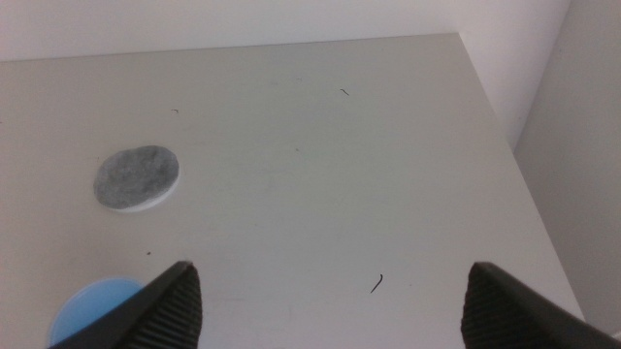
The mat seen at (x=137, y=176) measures 9 centimetres across.
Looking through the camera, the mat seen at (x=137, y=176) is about 46 centimetres away.
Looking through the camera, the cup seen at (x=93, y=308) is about 30 centimetres away.
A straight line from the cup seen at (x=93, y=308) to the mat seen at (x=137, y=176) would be 19 centimetres long.
